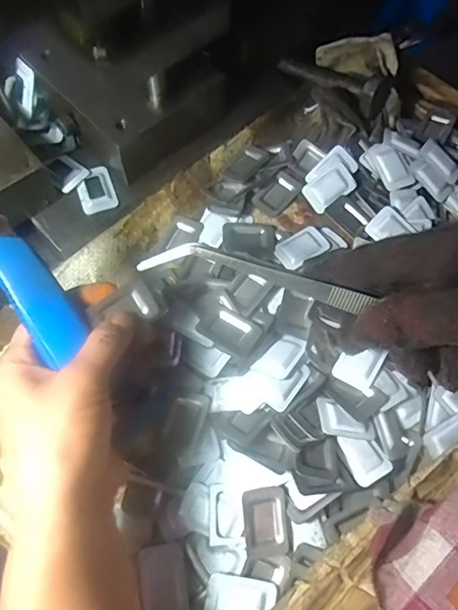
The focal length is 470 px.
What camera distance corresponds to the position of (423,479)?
29.1cm

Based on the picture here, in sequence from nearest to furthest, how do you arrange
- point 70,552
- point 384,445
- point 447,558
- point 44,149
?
point 70,552 → point 447,558 → point 384,445 → point 44,149

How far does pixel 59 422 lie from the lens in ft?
0.703

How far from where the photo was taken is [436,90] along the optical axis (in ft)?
1.403

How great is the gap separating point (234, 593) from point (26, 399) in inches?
6.55

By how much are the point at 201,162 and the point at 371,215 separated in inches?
5.63

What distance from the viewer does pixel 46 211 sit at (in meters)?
0.344

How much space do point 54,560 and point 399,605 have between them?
0.163 m

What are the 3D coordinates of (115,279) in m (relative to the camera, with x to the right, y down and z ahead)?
(-0.085, -0.019, 0.351)

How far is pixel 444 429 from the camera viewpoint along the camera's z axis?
316mm

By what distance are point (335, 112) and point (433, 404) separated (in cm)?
23.5

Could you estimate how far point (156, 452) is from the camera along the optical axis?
291 millimetres

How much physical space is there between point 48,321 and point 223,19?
0.217m

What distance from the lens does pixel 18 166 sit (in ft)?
1.032

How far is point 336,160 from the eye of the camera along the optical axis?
1.241ft

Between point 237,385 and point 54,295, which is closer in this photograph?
point 54,295

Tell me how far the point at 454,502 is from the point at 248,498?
0.112 m

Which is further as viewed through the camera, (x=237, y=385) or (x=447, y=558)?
(x=237, y=385)

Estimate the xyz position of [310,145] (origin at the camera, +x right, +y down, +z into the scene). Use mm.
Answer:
(67, -130, 384)

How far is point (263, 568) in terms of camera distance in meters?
0.282

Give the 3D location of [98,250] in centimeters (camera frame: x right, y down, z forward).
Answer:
(-9.7, -4.1, 34.9)

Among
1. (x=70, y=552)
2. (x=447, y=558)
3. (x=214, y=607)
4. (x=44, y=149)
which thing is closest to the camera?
(x=70, y=552)

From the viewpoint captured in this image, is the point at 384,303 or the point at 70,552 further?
the point at 384,303
